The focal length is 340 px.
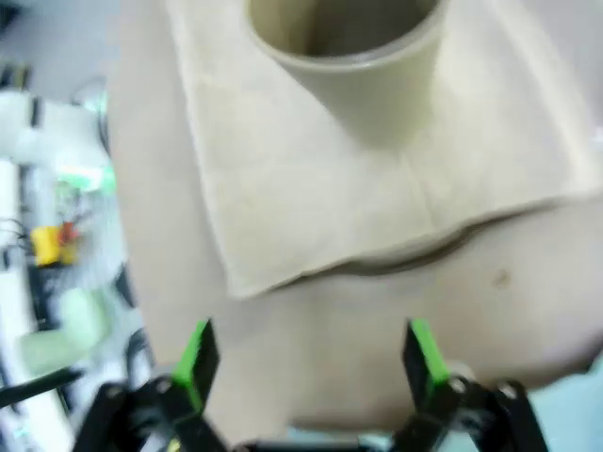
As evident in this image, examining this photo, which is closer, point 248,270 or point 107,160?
point 248,270

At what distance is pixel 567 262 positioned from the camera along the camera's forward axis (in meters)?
0.213

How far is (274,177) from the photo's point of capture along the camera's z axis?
0.292 meters

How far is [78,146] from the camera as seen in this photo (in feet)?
1.601

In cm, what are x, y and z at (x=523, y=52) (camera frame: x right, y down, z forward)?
(19.6, -16.0, 22.4)

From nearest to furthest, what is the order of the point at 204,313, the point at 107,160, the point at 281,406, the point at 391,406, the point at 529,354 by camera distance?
the point at 529,354 → the point at 391,406 → the point at 281,406 → the point at 204,313 → the point at 107,160

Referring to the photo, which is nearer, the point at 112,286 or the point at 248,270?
the point at 248,270

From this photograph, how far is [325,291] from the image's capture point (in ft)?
0.920

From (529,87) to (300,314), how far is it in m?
0.271

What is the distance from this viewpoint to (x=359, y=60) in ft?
0.351

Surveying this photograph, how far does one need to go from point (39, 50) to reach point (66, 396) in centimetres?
315.7

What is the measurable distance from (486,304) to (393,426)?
0.132 metres

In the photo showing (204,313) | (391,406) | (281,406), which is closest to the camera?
(391,406)

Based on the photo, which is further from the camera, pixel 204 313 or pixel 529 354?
pixel 204 313

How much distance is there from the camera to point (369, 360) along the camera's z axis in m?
0.267

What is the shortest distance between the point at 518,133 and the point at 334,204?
0.160 meters

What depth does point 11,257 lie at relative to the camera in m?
0.613

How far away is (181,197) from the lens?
33.2 centimetres

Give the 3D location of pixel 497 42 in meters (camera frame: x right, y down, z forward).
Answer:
(0.164, -0.160, 0.219)

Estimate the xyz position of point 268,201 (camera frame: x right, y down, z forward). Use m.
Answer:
(-0.029, -0.028, 0.291)

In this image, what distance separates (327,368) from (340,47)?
0.255 meters

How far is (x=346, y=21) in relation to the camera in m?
0.187

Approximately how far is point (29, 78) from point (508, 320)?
139.24 inches
